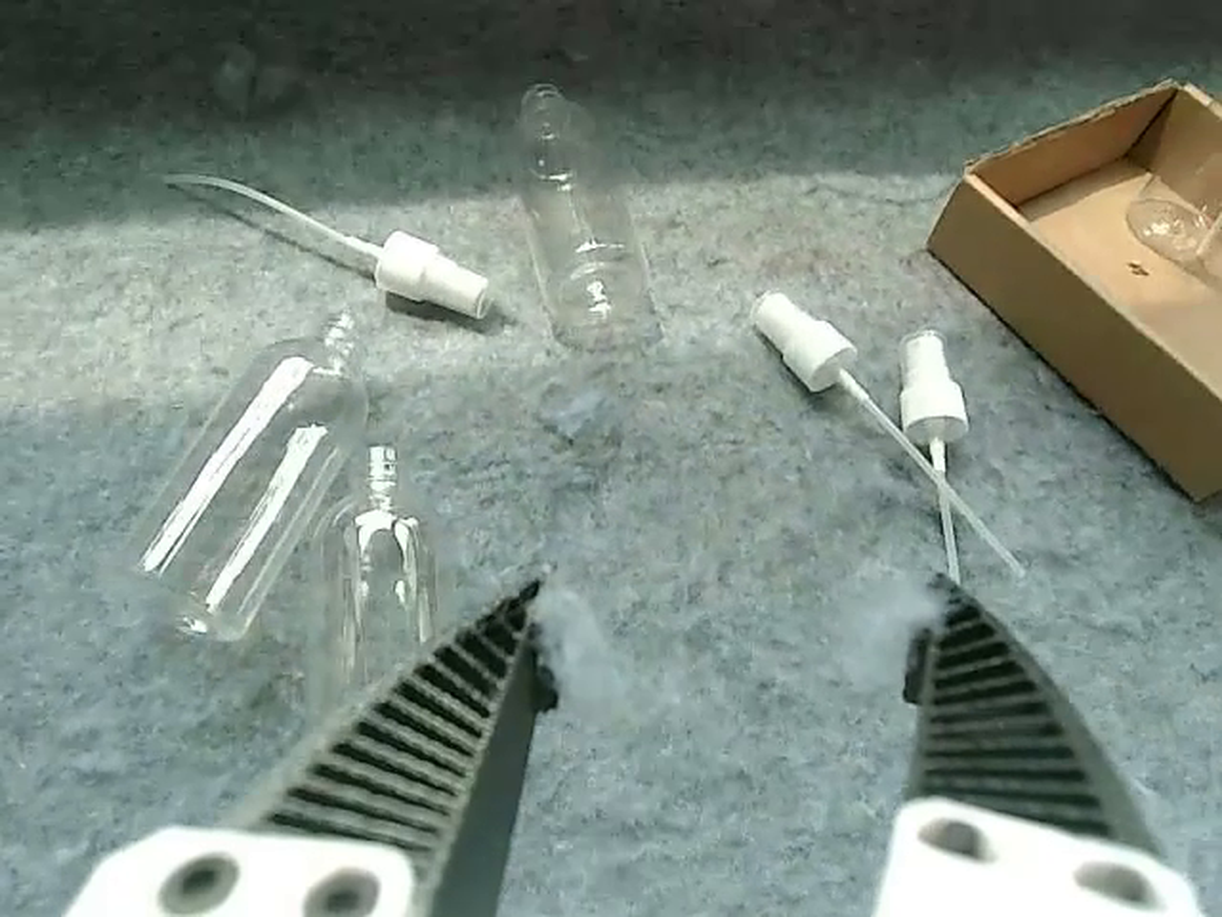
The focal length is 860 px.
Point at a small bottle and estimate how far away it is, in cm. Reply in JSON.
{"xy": [243, 495], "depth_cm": 24.9}
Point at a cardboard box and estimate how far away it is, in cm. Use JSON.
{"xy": [1037, 256], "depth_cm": 33.6}
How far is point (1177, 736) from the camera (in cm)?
27.9
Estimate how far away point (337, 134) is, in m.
0.366
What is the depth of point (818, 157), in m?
0.393
